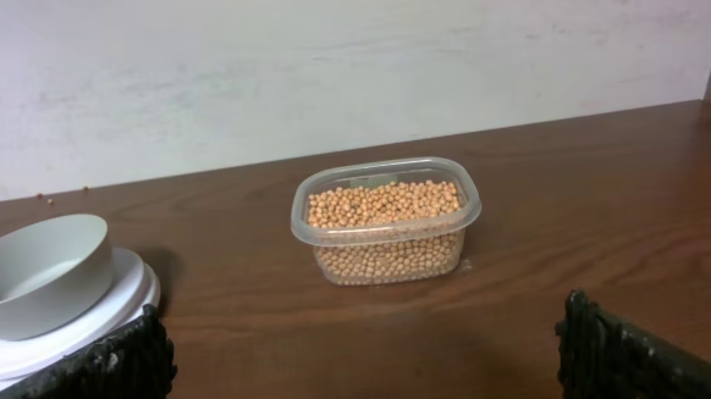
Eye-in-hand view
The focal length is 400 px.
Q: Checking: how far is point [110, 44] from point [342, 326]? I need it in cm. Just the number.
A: 49.0
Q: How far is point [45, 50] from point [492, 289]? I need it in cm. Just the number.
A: 62.6
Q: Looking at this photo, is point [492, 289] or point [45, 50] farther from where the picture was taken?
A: point [45, 50]
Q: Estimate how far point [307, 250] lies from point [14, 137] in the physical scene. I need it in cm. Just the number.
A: 50.5
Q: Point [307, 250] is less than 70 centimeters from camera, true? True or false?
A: true
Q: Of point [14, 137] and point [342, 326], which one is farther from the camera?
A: point [14, 137]
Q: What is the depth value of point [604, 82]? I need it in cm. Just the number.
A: 60.1
